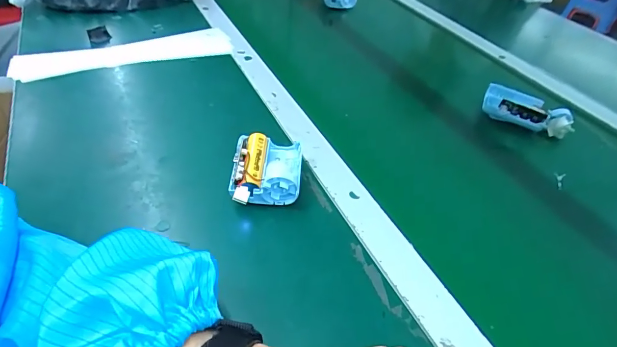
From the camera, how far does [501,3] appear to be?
1.11 meters

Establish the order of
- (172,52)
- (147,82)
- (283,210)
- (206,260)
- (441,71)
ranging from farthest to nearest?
(441,71) > (172,52) > (147,82) > (283,210) > (206,260)

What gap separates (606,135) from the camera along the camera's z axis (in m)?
0.53

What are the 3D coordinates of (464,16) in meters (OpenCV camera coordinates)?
(0.469, -0.472, 1.170)

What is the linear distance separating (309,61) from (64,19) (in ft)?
2.42

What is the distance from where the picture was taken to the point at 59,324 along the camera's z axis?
7.67 inches

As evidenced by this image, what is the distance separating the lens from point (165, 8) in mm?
746

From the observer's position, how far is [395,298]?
1.085 ft

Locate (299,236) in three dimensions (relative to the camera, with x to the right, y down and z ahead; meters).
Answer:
(-0.009, 0.061, 0.376)

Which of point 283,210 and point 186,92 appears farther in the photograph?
point 186,92

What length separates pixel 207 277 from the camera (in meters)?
0.24

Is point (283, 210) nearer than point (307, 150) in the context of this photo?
Yes

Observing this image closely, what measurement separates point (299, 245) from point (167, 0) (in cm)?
60.7

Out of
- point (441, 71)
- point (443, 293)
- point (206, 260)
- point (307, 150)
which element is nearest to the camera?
point (206, 260)

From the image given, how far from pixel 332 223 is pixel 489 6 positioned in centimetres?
104.5

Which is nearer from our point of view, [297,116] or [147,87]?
[297,116]

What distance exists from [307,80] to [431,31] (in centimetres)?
43.8

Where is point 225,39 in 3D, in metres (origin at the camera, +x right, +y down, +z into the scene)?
(-0.144, -0.232, 0.675)

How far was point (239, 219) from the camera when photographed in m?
0.39

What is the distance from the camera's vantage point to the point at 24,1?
25.90 inches

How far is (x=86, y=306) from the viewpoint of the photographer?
0.20 metres

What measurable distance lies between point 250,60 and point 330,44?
596mm

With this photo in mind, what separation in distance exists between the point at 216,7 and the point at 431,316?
28.11 inches
